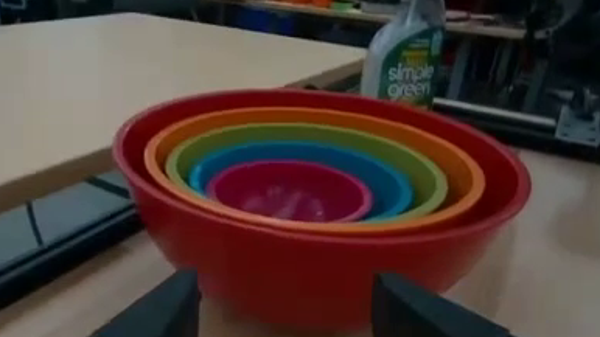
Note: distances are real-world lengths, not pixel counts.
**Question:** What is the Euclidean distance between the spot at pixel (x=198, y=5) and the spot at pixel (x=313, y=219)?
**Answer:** 348.1cm

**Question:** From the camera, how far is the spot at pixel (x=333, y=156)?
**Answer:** 41.3cm

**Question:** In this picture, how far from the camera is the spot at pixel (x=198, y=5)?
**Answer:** 357.4cm

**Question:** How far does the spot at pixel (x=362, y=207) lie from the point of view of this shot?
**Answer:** 34.7cm

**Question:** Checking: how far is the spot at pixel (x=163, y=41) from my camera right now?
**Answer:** 103.3cm

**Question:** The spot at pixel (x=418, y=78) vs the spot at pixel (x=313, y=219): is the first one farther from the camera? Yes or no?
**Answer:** yes

